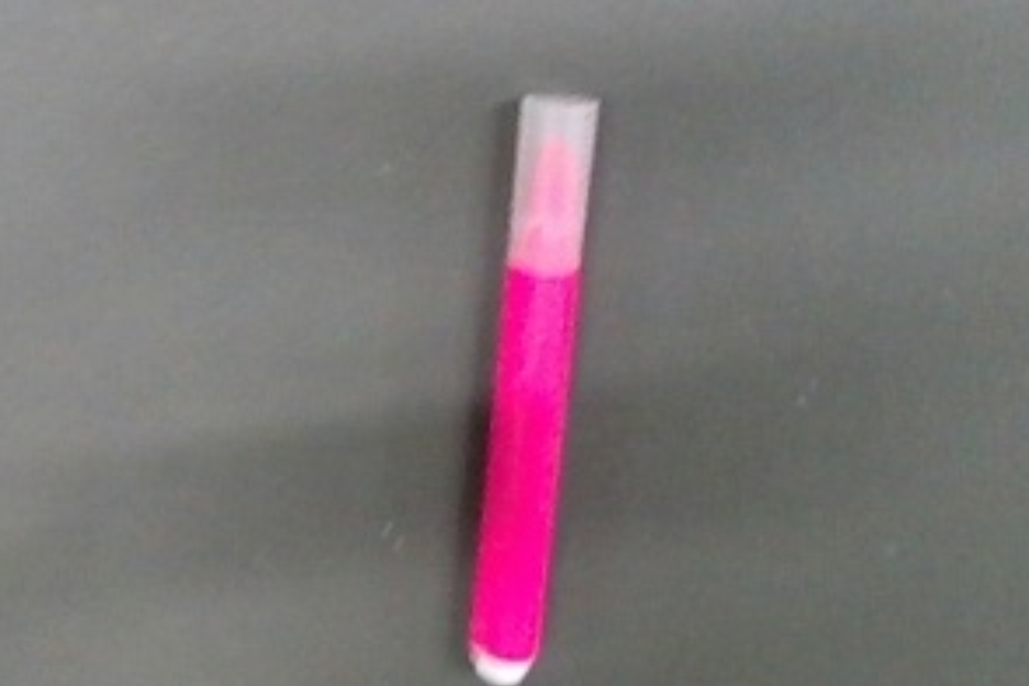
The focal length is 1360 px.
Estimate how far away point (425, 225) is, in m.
0.287
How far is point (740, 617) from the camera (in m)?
0.320
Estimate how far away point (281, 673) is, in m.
0.316
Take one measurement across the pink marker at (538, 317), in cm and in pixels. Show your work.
Real size: about 13.2 cm
Opposite edges: (503, 685), (559, 100)
Apparent size = sqrt((559 - 503)^2 + (685 - 100)^2) = 588 px
